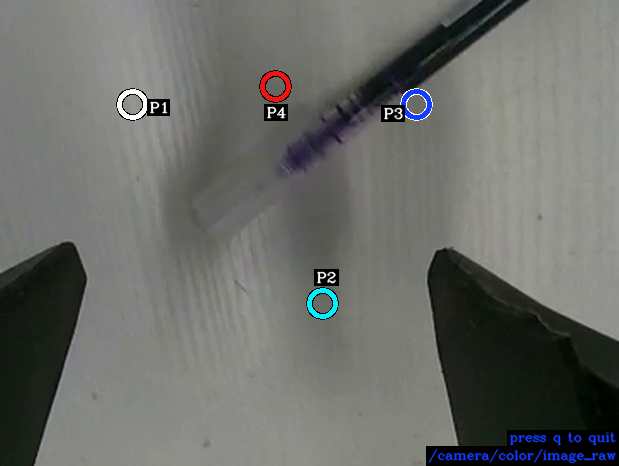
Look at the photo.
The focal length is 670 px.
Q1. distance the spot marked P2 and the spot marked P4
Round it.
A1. ~0.06 m

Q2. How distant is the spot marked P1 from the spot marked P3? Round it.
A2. ~0.08 m

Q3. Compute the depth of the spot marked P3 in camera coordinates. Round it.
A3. ~0.18 m

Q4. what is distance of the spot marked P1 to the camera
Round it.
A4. ~0.18 m

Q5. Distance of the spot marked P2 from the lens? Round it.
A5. ~0.20 m

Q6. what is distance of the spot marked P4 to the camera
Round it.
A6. ~0.18 m

